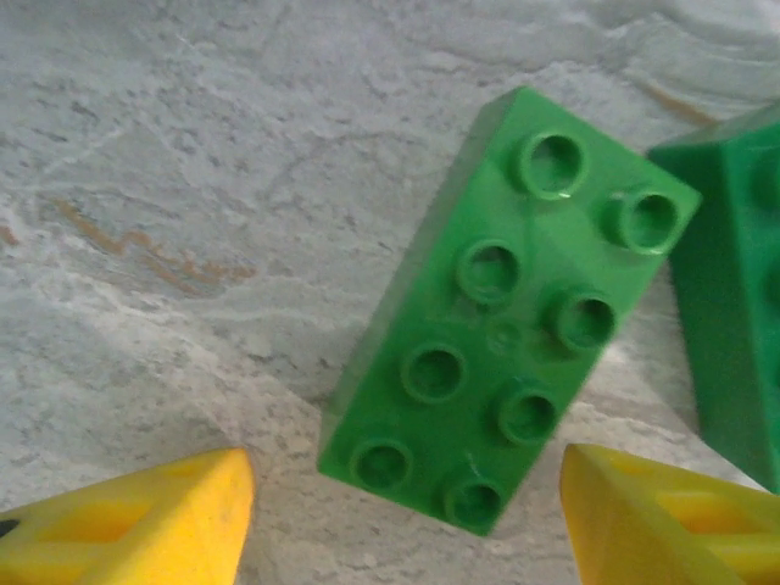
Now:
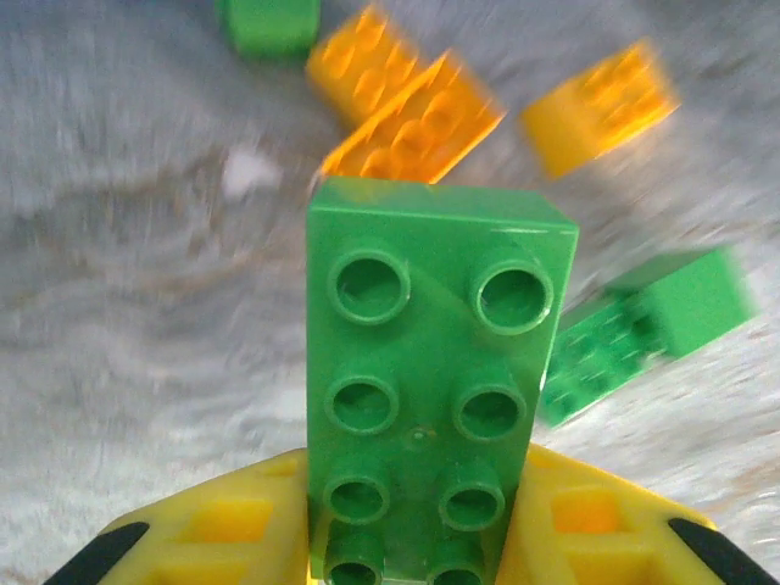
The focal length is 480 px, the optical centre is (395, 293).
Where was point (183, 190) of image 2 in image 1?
out of view
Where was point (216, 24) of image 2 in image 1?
out of view
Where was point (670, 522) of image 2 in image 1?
on the gripper
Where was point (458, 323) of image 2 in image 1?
moved
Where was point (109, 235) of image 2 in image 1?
out of view
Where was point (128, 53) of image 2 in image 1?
out of view
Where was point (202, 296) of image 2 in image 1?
out of view
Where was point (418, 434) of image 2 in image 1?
moved
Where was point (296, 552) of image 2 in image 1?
on the gripper
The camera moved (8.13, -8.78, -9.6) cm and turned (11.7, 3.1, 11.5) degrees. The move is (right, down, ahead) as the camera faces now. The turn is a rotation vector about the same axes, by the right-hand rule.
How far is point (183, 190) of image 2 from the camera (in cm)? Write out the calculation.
In image 1: out of view, so can't triangulate
Depth by eye ≈ 18.1 cm
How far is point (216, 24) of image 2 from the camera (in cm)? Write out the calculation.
In image 1: out of view, so can't triangulate
Depth by eye ≈ 18.2 cm
